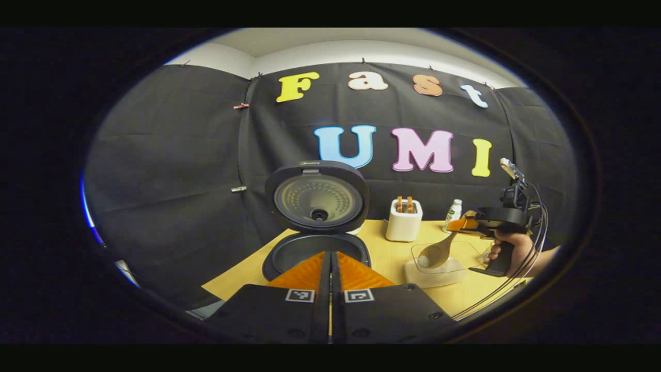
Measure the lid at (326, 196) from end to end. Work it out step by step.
Actual span ≈ 24.3 cm
Edges: (268, 198), (369, 195)
Span in pixels = sqrt((369 - 268)^2 + (198 - 195)^2) = 101 px
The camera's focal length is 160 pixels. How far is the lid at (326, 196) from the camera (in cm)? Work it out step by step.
Depth = focal length * actual span / span in pixels = 160 * 24.3 / 101 = 38.5 cm
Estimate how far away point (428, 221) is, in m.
0.791
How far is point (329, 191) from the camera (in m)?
0.384
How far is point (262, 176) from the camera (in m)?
1.029
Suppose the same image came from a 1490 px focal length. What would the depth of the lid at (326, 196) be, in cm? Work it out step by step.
Depth = focal length * actual span / span in pixels = 1490 * 24.3 / 101 = 358.5 cm
